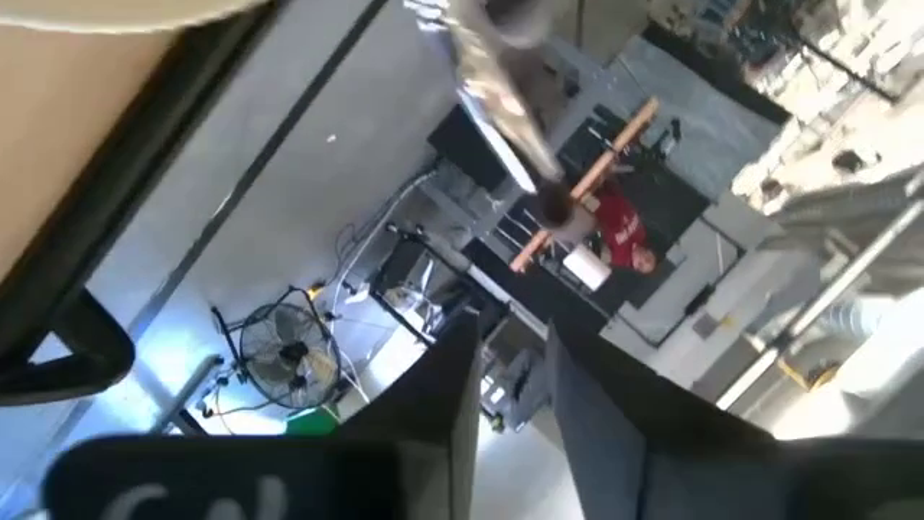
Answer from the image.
Query: If I'm looking through this camera, how far away is the dark handle at pixel (75, 376) (centimeters)? No need to be exact. Say it as you would aloud.
Result: Twenty-six centimetres.
Query: Horizontal alignment with the dark handle at pixel (75, 376) requires moving which way, left or right?
Result: Left.
